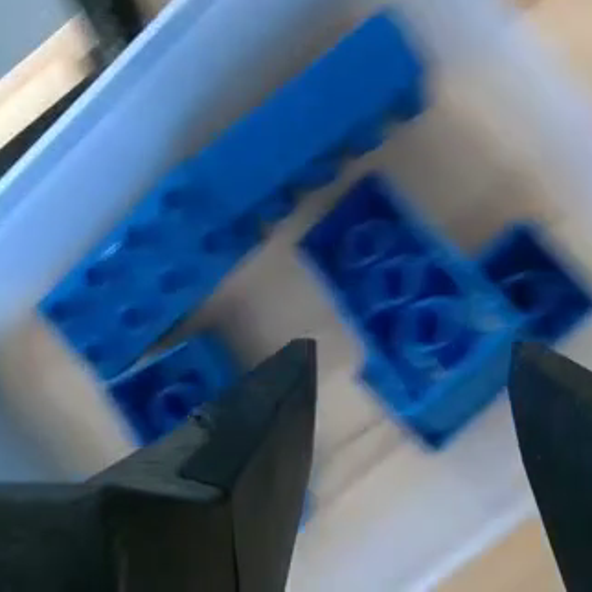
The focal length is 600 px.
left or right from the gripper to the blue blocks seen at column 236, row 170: Left.
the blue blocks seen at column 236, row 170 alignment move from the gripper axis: Left 4.3 cm, up 2.7 cm.
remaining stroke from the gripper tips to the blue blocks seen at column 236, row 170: 5.3 cm.
